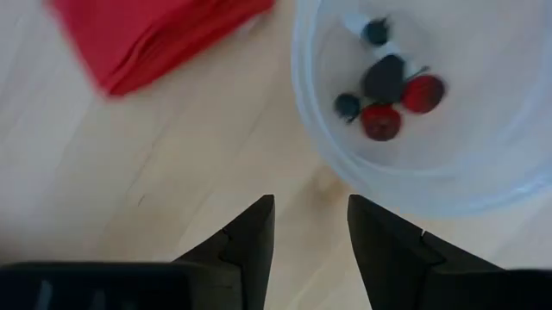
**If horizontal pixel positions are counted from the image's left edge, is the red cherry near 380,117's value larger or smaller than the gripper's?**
larger

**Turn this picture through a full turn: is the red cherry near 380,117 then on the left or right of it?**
right

